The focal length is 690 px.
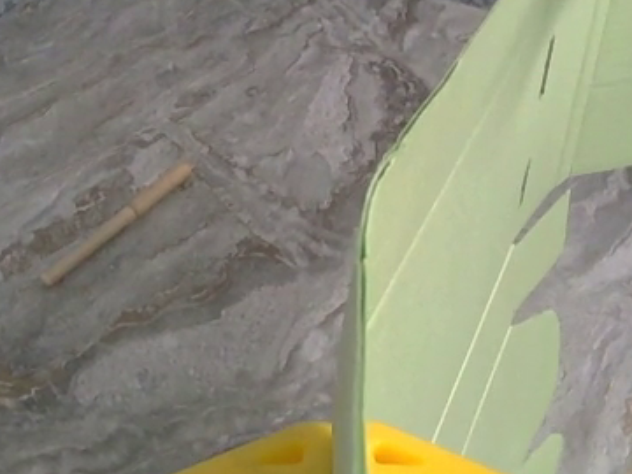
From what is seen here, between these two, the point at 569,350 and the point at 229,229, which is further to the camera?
the point at 229,229

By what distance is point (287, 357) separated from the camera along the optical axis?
447 mm

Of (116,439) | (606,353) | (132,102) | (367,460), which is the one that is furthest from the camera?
(132,102)

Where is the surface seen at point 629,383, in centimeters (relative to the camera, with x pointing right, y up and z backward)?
(20.3, -9.5, -44.6)

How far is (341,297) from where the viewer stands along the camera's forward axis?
0.48m

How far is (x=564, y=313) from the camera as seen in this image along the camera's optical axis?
0.48 m

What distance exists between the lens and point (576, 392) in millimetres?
441

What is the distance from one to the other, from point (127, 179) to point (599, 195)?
14.84 inches

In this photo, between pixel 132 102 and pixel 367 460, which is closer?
pixel 367 460

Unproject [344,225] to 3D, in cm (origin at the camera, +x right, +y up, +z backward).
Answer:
(2.2, 0.9, -52.0)

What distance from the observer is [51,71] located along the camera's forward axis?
61.6 cm

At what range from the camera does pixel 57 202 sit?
0.52 meters

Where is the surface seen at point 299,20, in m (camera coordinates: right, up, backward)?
(-0.017, 0.219, -0.686)

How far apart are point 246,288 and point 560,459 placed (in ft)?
0.74

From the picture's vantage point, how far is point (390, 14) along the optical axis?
27.64 inches

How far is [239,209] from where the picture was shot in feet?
1.72

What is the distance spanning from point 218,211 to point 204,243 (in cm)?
3.1

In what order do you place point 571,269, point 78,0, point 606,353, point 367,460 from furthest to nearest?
point 78,0, point 571,269, point 606,353, point 367,460

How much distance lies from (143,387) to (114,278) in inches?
3.42

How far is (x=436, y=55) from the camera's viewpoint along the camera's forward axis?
66.1 centimetres

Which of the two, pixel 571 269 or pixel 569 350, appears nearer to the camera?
pixel 569 350

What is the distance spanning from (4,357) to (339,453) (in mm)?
412

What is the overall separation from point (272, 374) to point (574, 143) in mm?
253
